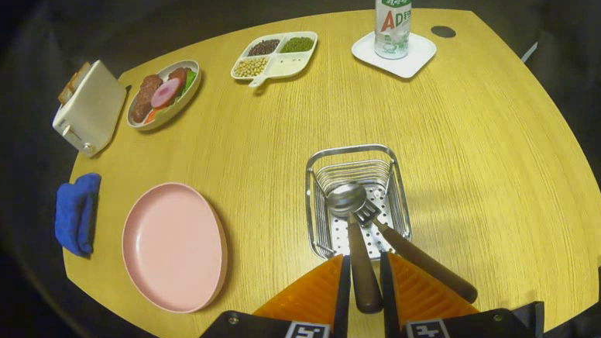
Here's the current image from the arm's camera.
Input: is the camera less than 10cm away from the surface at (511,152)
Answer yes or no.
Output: No.
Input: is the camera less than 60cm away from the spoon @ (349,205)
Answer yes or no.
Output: Yes.
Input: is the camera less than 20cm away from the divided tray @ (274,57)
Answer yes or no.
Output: No.
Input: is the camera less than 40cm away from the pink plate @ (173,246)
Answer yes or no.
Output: Yes.
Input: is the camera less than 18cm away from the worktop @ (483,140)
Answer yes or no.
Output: No.
